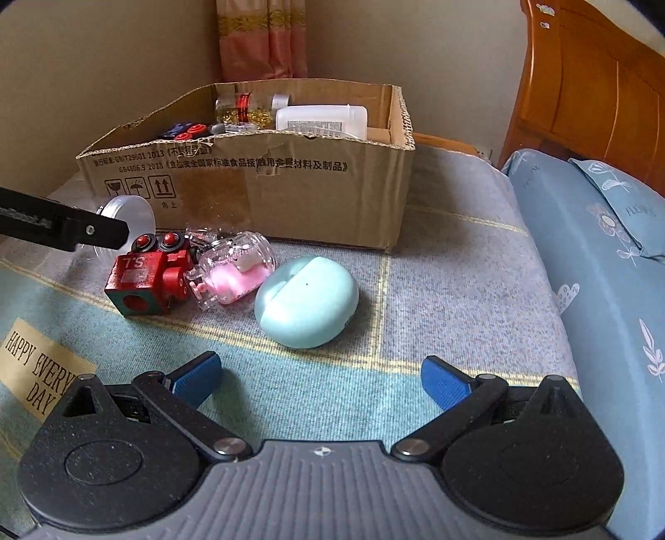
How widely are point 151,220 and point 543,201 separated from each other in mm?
763

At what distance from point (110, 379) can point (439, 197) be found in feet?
0.96

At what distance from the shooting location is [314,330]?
14.7 centimetres

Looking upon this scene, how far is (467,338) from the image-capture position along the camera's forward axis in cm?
16.2

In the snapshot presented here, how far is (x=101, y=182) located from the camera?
0.612ft

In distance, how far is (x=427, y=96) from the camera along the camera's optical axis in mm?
873

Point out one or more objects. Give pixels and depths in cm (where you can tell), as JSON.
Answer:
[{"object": "jar lid", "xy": [133, 218], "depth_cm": 17.7}, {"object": "pink keychain", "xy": [233, 270], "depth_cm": 16.5}, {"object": "red toy", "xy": [146, 274], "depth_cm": 15.4}, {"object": "mint case", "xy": [308, 301], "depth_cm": 15.2}, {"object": "wooden headboard", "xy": [590, 83]}]

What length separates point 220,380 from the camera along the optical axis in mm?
135

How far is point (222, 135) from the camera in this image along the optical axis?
0.16m

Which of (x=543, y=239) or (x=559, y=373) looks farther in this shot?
(x=543, y=239)

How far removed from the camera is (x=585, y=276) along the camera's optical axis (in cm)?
40.2

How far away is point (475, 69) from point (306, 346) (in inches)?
42.88

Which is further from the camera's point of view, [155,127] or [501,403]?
[155,127]

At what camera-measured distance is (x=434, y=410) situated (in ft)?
0.44

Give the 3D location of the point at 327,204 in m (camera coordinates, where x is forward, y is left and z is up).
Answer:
(0.181, -0.003, 0.048)

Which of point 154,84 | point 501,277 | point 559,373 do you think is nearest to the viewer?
point 559,373

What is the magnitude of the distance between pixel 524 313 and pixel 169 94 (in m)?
0.77

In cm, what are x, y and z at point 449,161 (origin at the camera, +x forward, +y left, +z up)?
(32.2, -15.1, 14.5)
